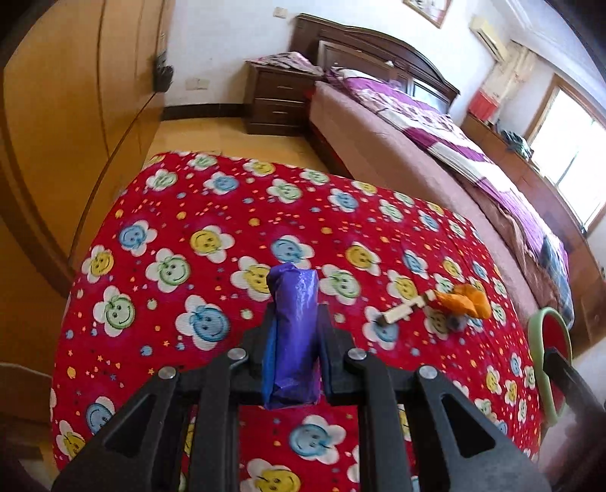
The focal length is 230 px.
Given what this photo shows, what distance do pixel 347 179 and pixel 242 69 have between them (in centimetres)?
165.7

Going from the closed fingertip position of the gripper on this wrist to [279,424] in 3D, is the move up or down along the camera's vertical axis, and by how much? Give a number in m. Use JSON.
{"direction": "down", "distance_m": 0.078}

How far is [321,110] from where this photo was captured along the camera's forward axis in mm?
1280

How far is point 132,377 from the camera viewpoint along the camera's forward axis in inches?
4.28

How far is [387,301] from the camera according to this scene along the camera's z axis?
20.6 cm

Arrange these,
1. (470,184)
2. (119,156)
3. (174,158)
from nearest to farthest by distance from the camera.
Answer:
(174,158) < (119,156) < (470,184)

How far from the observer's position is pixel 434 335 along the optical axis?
0.631 feet

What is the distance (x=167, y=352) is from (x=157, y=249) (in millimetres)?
90

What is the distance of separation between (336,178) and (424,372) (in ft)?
0.932

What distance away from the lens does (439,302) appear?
213mm

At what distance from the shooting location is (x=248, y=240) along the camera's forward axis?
20.7cm

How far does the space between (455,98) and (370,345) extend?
125.86 inches

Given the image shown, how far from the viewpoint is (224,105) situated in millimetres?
1491

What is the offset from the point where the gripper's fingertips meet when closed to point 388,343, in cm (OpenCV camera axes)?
(7.6, 4.5, 4.8)

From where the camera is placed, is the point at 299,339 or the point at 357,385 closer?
the point at 357,385

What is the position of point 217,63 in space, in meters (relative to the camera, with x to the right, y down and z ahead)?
(-0.592, -1.345, 1.192)

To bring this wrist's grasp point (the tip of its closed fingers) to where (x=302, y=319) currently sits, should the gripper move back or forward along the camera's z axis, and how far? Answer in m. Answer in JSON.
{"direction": "back", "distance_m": 0.031}

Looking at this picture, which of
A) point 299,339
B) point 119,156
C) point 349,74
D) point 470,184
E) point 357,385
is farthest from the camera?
point 349,74

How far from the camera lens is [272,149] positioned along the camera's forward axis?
140.0 centimetres

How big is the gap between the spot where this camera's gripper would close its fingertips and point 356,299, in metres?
0.083

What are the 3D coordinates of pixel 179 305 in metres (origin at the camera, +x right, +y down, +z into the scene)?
(-0.090, 0.041, 0.153)

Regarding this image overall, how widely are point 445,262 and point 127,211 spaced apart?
0.381 metres

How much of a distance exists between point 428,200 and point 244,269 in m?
0.774

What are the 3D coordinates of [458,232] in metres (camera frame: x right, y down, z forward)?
(0.266, -0.029, 0.325)

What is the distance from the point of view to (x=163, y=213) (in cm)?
20.0

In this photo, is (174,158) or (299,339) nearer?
(299,339)

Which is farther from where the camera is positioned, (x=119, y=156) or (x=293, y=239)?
(x=119, y=156)
